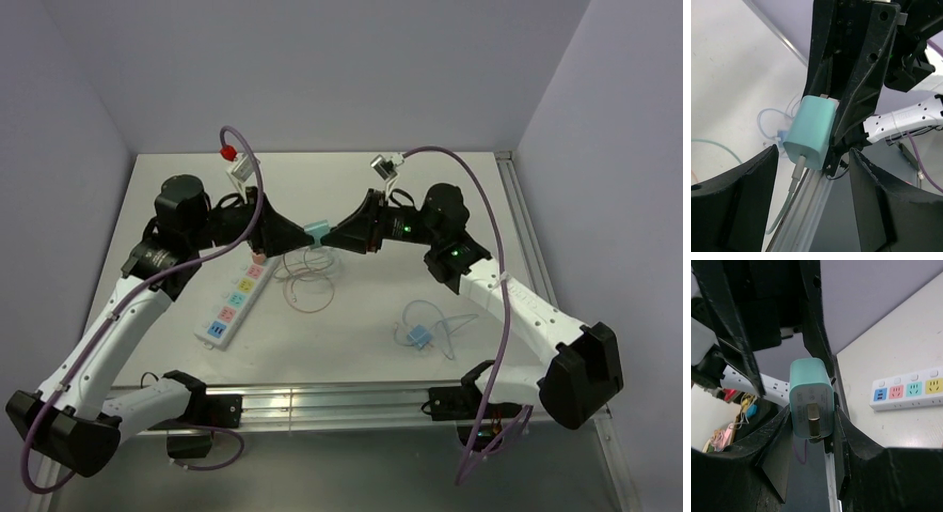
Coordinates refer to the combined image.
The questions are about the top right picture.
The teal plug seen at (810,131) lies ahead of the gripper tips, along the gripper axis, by 0.3in.
